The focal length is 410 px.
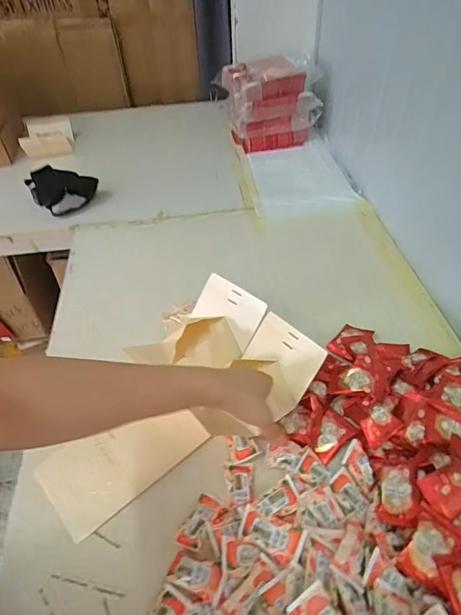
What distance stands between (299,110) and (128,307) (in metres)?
0.707

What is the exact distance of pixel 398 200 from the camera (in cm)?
108.7

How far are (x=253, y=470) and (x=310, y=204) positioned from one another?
661 mm

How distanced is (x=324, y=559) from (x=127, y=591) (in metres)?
0.224

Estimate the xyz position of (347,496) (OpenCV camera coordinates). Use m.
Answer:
(0.145, 0.234, 0.506)

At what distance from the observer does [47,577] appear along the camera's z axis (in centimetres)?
47.2

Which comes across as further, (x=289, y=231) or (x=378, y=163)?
(x=378, y=163)

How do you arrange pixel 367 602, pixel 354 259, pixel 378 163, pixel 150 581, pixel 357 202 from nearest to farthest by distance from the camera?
pixel 367 602
pixel 150 581
pixel 354 259
pixel 357 202
pixel 378 163

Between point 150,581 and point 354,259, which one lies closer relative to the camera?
point 150,581

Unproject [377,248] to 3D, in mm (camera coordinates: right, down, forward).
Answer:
(312, -126, 866)

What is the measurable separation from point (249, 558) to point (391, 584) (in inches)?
5.85

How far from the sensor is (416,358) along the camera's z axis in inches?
25.19

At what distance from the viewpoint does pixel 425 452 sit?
0.518m

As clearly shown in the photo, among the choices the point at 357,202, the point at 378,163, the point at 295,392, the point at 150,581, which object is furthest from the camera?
the point at 378,163

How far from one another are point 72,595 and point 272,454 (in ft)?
0.921

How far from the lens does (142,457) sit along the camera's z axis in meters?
0.563

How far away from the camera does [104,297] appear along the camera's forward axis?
95.4 centimetres

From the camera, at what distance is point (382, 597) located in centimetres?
41.1

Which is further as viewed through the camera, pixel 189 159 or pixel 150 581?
pixel 189 159

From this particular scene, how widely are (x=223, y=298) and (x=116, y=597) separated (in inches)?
17.16

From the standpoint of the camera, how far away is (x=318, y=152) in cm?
114.8

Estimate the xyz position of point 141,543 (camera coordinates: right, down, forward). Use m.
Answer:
(-0.108, 0.286, 0.496)

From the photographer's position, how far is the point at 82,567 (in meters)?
0.480
